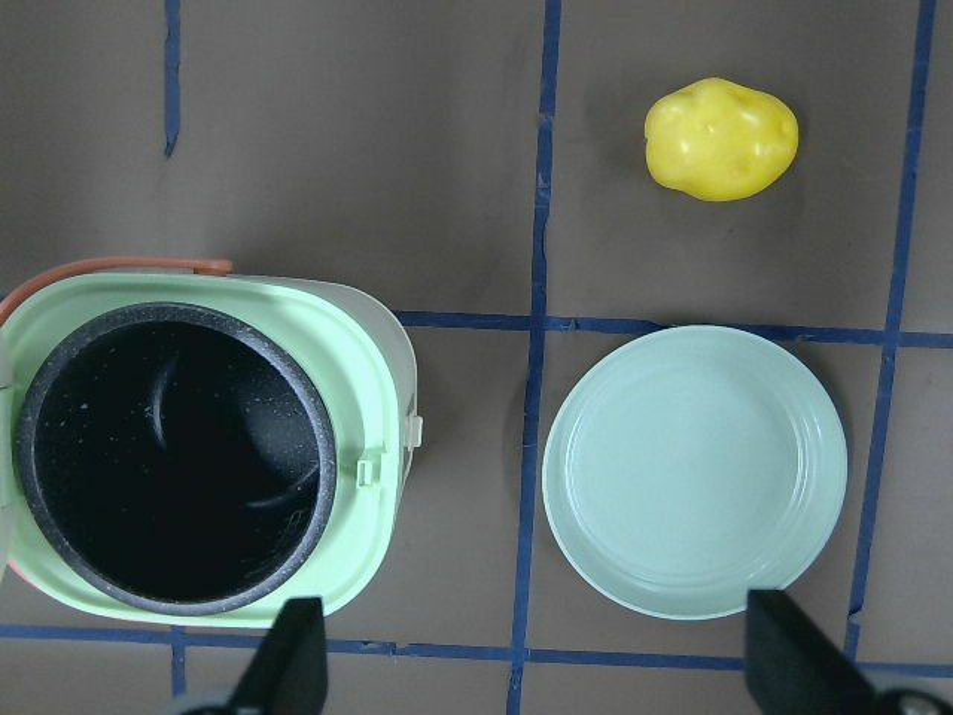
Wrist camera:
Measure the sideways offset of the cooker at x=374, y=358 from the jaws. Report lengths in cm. 5.9 to the left
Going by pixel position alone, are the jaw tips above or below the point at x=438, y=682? Above
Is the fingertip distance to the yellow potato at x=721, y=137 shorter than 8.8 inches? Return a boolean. False
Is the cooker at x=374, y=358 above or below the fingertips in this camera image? Above
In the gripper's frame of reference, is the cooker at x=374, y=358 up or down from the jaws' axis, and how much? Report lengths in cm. 4.3 up
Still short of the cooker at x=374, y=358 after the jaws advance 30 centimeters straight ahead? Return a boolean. False
